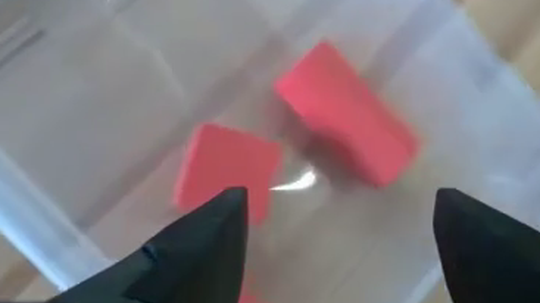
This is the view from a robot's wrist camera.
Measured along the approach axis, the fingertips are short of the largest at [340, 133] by 8.6 cm.
